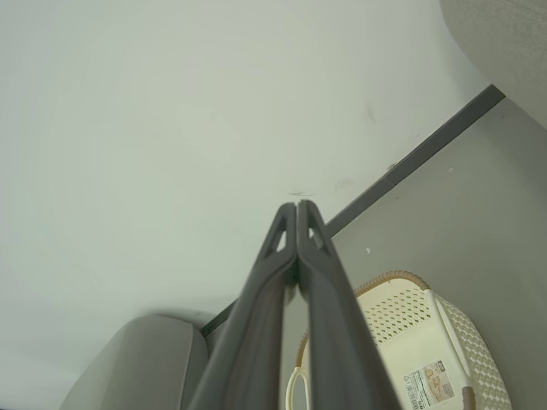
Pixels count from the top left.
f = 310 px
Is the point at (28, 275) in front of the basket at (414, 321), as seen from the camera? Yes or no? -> no
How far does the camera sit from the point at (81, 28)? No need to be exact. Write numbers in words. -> four hundred ninety-three millimetres
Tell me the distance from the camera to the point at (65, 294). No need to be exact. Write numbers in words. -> one thousand one hundred fifty-seven millimetres
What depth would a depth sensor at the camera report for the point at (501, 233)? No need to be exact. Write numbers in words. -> four hundred eighty-six millimetres
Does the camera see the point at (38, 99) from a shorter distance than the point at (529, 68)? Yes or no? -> no
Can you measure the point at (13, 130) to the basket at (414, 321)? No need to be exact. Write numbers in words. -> eight hundred forty-eight millimetres
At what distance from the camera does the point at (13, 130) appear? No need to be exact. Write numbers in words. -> six hundred thirty-six millimetres
